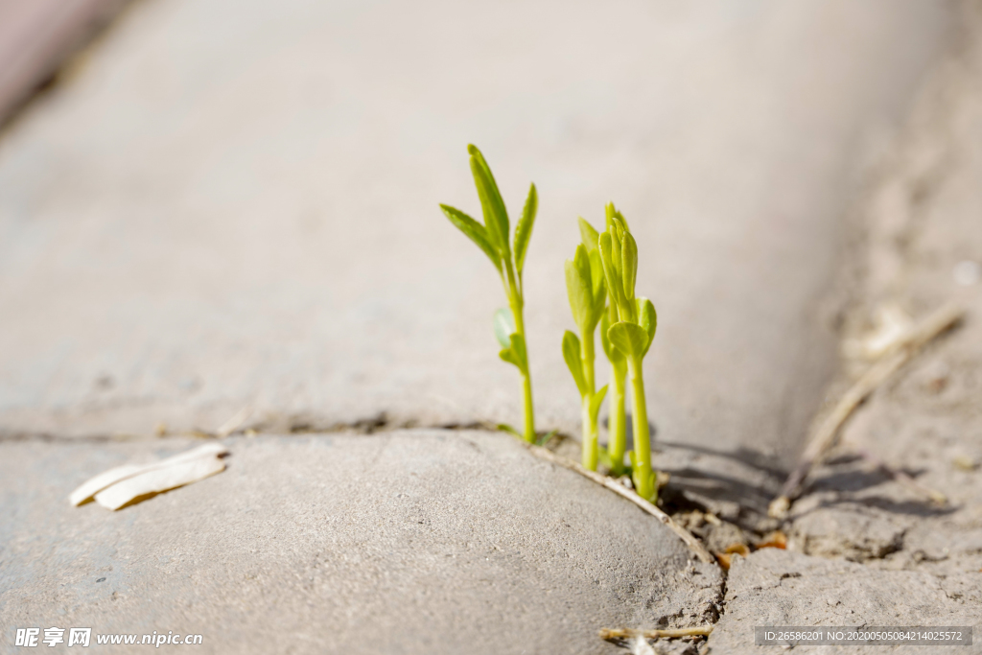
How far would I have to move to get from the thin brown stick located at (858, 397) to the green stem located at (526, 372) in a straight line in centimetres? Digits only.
6.7
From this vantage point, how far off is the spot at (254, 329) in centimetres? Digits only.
17.4
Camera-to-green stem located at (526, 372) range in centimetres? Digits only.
12.4
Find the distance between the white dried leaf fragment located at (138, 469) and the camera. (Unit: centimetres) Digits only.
13.0
